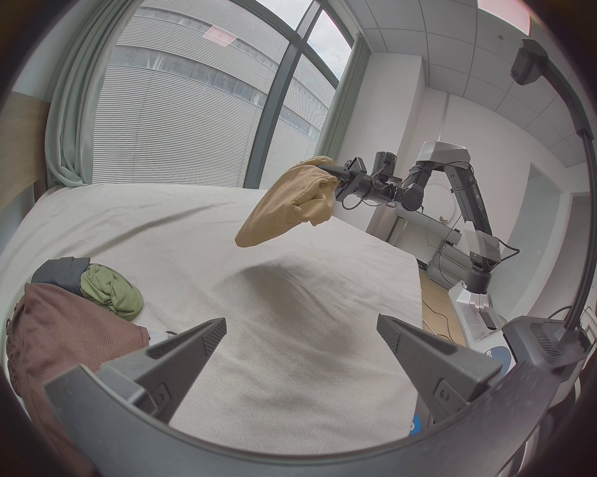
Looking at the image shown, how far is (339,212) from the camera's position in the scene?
7.174 ft

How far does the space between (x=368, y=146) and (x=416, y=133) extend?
3.421 ft

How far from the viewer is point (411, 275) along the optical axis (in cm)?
70.1

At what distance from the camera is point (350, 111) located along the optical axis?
175.6 centimetres

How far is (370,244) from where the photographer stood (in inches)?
36.95

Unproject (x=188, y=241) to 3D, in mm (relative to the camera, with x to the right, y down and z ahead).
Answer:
(-315, 8, 407)

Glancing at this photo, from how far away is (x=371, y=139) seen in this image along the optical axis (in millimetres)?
1766

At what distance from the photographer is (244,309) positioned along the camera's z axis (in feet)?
0.944

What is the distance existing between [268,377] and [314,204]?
0.273 m

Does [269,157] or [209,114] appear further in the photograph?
[269,157]

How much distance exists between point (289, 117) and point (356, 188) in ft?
4.969

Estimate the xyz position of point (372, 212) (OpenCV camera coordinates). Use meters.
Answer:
(0.969, -0.339, 1.959)

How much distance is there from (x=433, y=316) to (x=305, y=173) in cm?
176.9

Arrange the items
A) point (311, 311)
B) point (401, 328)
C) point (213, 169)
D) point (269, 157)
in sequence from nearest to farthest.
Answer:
point (401, 328) → point (311, 311) → point (213, 169) → point (269, 157)

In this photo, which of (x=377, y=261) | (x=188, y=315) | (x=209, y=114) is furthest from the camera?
(x=209, y=114)

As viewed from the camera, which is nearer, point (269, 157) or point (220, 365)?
point (220, 365)

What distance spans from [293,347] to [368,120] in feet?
8.115

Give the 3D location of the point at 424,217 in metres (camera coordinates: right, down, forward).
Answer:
(1.785, -0.293, 1.891)

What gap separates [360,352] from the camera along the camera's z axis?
264mm

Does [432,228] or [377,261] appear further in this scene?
[432,228]

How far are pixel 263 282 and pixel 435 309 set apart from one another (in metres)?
1.844

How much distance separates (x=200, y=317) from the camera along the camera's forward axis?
237 mm

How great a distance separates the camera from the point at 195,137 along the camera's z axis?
0.935 metres
